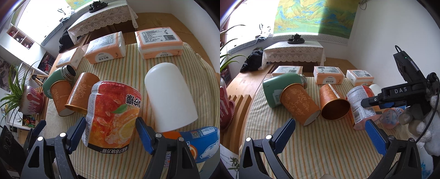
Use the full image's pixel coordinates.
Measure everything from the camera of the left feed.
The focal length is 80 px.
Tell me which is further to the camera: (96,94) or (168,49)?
(168,49)

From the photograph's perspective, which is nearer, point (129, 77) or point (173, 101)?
point (173, 101)

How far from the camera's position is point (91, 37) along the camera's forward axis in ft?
3.36

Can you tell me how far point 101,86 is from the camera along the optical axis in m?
0.11

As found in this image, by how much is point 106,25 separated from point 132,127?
91.5 cm

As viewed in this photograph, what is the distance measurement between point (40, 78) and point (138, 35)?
244.1 cm

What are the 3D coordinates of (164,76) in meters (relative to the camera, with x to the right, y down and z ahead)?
(0.075, -0.027, 0.099)

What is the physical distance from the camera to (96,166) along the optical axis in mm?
155

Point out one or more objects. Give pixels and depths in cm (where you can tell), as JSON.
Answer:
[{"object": "white cup", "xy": [170, 99], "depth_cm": 8.8}, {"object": "orange drink bottle", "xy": [114, 117], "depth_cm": 10.0}, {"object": "potted plant", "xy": [31, 101]}, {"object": "blue-labelled bottle", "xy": [198, 144]}]

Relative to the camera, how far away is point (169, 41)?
12.4 centimetres

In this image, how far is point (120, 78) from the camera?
8.05 inches

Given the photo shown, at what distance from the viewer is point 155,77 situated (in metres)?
0.11

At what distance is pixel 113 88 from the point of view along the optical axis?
0.10m

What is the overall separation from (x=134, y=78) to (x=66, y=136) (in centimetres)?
17.6

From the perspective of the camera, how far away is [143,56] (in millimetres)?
179

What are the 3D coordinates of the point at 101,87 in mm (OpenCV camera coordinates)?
(-11, -10, 109)

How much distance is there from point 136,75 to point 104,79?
83mm

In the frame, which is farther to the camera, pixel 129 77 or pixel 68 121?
pixel 68 121
